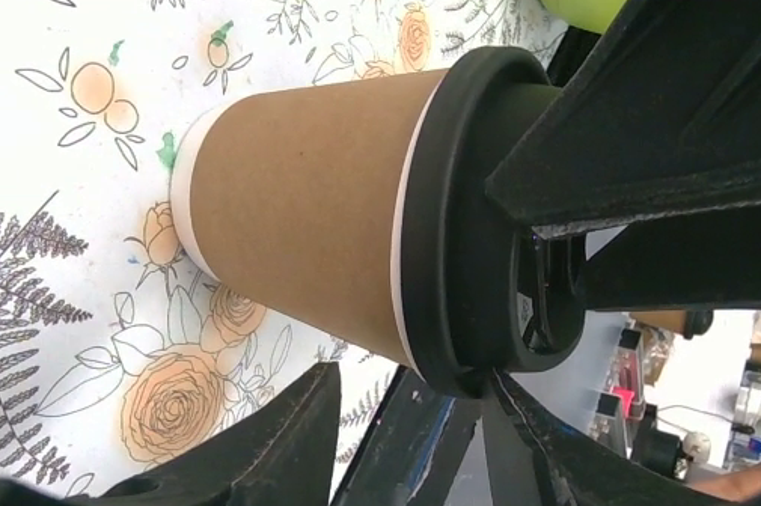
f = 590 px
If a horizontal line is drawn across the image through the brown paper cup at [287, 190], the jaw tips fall below it.
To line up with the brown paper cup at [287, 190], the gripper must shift left.
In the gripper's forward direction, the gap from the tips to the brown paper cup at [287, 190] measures 0.029 metres.
